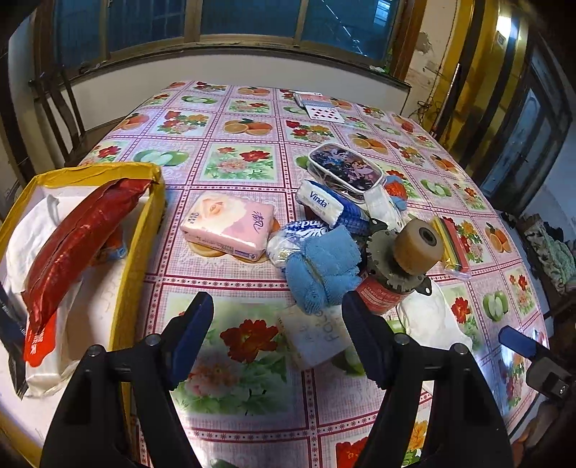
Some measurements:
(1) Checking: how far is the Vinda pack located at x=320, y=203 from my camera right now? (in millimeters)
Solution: 182 millimeters from the camera.
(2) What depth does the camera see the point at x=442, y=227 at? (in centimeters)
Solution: About 24.5 centimeters from the camera.
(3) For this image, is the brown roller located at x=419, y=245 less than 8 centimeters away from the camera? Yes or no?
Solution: No
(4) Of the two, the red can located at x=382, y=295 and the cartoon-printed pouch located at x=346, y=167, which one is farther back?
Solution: It's the cartoon-printed pouch.
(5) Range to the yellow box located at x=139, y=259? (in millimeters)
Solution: It's 150 millimeters away.
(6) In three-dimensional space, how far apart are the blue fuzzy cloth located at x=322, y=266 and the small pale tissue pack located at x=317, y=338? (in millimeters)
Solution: They're about 52 millimeters apart.
